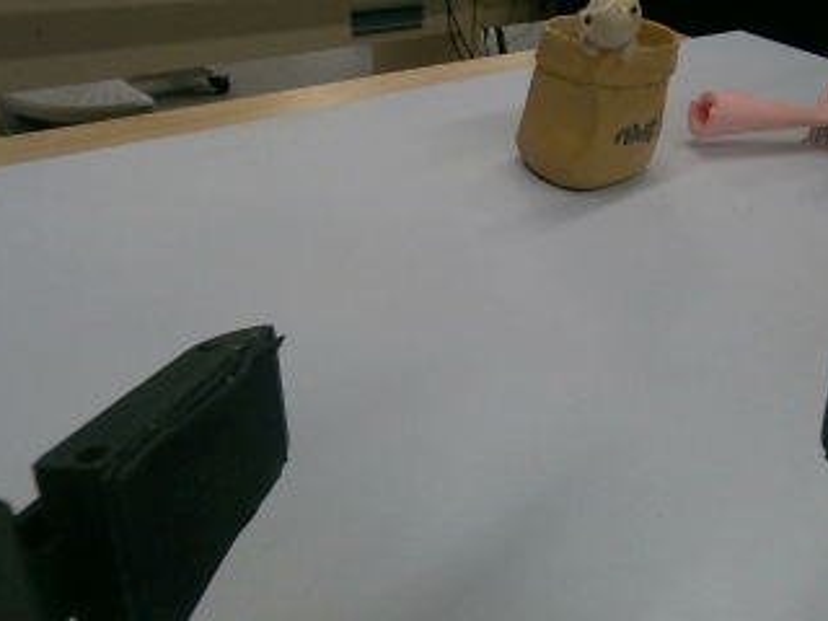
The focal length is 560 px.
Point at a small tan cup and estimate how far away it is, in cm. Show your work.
Location: (596, 104)
Edge pixels: (531, 85), (659, 116)
Apparent span = √((659 - 531)² + (116 - 85)²) = 132 px
Physical span ≈ 7.3 cm
Distance from the camera = focal length × physical span / apparent span = 560 × 7.3 / 132 = 31.0 cm
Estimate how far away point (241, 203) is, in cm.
28.9
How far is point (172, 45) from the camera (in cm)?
120.6
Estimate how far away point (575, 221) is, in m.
0.298
